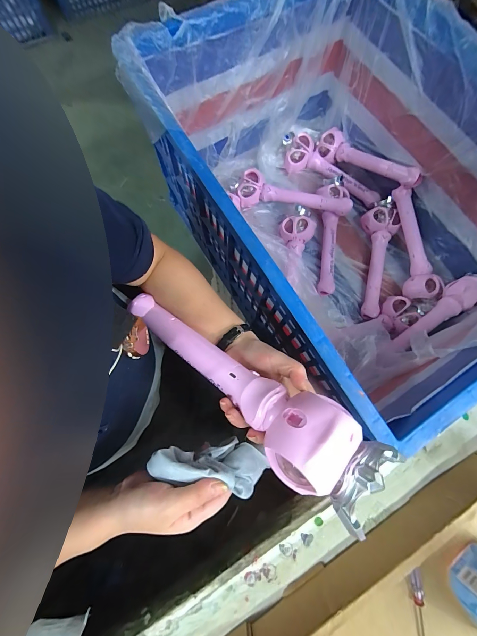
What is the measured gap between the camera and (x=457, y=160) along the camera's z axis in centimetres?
62.4

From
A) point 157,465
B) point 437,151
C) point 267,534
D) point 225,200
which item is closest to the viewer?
point 157,465

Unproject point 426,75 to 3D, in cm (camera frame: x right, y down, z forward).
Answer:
(41.4, -53.3, 60.0)

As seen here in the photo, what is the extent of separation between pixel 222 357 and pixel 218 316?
61mm

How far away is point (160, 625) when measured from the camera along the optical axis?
313 millimetres

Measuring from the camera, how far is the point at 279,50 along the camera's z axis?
602 millimetres

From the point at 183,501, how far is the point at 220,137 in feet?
2.760

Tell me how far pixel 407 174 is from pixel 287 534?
0.844 m

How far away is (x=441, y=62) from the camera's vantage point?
0.554 m

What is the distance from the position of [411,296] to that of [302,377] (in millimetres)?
625

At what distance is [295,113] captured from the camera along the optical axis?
0.785m

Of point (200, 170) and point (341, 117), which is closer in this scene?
point (200, 170)

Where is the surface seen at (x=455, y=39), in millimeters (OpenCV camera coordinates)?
(408, -522, 511)

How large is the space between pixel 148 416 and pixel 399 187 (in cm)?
83.4

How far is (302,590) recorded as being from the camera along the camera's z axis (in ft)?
1.035

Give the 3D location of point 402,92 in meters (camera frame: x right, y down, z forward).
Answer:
(0.384, -0.526, 0.637)

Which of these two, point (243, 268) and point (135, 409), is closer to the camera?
point (135, 409)

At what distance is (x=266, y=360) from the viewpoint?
1.009 feet

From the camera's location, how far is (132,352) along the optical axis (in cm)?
28.8

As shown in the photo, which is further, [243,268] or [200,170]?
[243,268]

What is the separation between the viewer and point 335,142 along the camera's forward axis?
830 mm

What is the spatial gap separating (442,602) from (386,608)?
7.1cm

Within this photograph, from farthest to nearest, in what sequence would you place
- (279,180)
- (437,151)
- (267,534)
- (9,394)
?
(279,180) → (437,151) → (267,534) → (9,394)
